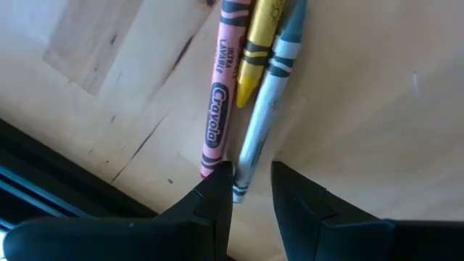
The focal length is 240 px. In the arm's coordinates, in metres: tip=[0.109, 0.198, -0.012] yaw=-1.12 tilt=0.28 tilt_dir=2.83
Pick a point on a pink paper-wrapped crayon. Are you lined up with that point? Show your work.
Pink paper-wrapped crayon: pixel (215, 109)
Going straight down, the gripper lands at: (255, 173)
Offset right in the image: about -0.015 m
Offset up in the image: about 0.035 m
Image right, in the arm's axes = (cos(yaw), sin(yaw)) = (cos(-1.12), sin(-1.12)) = (0.436, -0.900)
Image up, in the arm's axes = (-sin(yaw), cos(yaw)) = (0.900, 0.436)
Move = offset right * image right + offset up * image up = -0.015 * (0.436, -0.900) + 0.035 * (0.900, 0.436) = (0.025, 0.029) m
Target = tip + move = (0.109, 0.198) + (0.025, 0.029) = (0.134, 0.227) m
Distance to move = sqrt(0.025^2 + 0.029^2) = 0.038 m
Lined up (within 0.02 m)? 0.038 >= 0.02, so no
